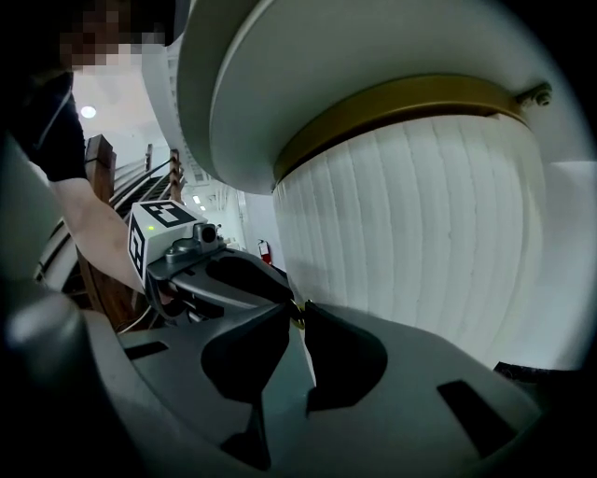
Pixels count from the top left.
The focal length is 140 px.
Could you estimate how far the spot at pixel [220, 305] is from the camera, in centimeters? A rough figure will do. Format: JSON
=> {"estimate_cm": 10}
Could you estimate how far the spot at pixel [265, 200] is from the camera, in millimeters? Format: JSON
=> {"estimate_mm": 1737}
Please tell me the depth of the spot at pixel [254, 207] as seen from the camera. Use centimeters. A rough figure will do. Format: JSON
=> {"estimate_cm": 228}
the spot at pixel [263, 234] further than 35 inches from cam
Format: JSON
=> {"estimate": true}
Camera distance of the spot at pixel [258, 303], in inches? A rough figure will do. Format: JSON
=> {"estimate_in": 4}
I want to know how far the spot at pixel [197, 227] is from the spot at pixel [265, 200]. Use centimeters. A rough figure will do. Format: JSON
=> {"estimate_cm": 167}
